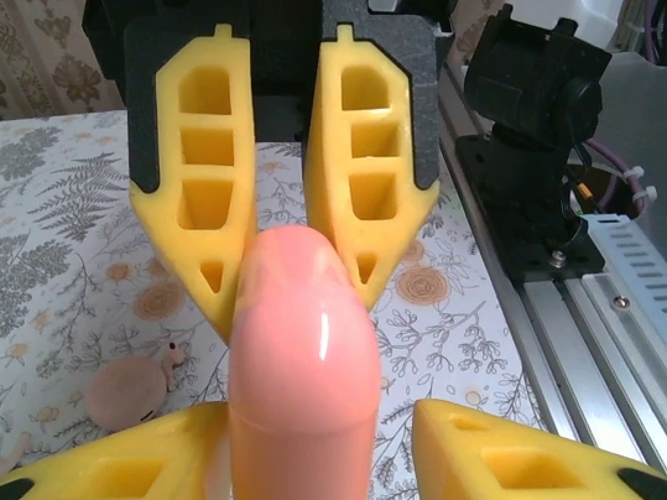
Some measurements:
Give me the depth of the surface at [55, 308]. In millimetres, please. Approximately 370 millimetres.
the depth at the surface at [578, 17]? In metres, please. Looks like 0.303 metres.
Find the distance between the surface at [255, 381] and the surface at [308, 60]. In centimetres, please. roughly 9.8 centimetres
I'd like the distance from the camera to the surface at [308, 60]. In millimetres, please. About 135 millimetres.
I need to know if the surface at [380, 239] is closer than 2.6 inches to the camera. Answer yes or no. No.
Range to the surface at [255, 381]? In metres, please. Estimated at 0.068 metres.
